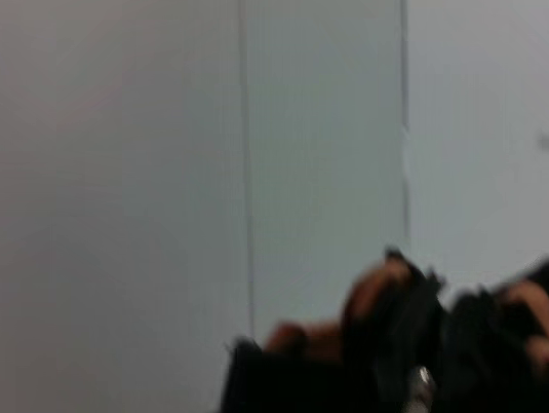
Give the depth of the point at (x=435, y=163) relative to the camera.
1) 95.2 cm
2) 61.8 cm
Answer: 1
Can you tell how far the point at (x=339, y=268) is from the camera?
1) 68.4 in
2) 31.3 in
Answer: 2
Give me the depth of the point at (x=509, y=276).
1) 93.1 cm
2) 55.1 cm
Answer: 1
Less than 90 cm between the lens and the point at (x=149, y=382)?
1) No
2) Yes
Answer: 2
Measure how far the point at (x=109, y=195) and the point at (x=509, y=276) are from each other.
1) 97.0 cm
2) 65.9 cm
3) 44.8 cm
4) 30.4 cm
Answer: 2
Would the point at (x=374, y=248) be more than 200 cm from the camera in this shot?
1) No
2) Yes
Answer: 1
